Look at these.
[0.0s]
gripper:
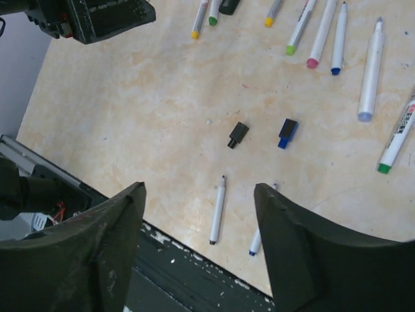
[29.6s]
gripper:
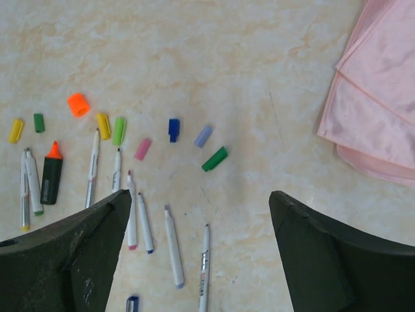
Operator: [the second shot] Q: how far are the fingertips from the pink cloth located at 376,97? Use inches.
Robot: 11.6 in
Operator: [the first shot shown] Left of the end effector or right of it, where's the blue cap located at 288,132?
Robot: right
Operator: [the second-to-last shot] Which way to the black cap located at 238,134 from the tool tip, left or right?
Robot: right
